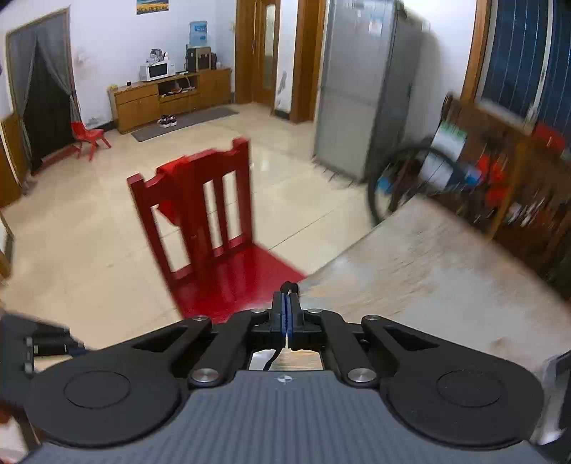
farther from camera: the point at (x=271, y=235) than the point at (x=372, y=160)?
no
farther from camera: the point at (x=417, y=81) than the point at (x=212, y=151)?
yes
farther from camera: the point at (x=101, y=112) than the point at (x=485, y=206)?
yes
